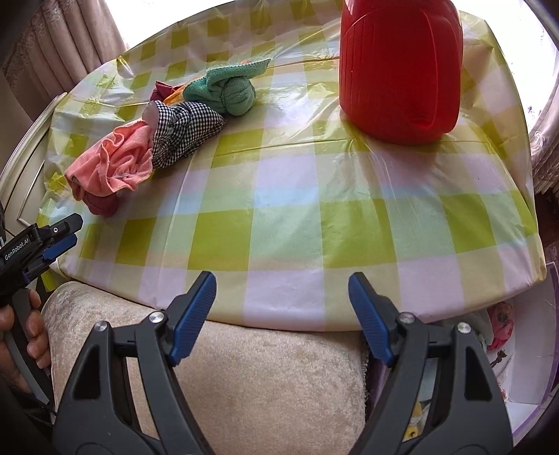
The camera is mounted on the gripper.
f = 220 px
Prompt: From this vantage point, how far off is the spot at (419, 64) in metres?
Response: 0.110 m.

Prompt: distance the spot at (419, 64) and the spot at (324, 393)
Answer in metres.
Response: 0.240 m.

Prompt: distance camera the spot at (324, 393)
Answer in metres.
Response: 0.096 m.

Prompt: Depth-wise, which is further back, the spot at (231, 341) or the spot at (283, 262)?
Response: The spot at (283, 262).

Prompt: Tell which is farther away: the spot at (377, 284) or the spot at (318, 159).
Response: The spot at (318, 159).

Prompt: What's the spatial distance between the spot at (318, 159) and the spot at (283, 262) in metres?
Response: 0.105 m.

